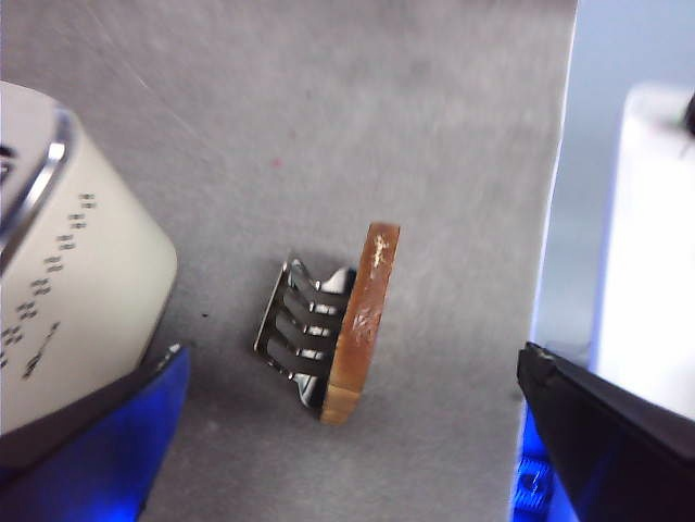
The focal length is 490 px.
Q1. Which object, the toaster @ (x=76, y=283) or pixel (x=216, y=431), has more distance to the camera?
A1. Pixel (x=216, y=431)

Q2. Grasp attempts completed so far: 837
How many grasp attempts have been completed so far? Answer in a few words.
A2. 837 grasp attempts

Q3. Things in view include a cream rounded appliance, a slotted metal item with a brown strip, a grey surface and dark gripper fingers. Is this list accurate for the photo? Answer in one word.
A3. Yes

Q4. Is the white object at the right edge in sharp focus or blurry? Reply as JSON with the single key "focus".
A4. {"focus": "blurry"}

Q5. From the camera's point of view, is the point @ (x=295, y=332) more than 68 cm away?
A5. No

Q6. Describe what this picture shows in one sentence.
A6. A slotted metal utensil with a brown, wood-like piece stands on a grey surface between two dark gripper fingers, with part of a cream appliance on the left and a white object on the right.

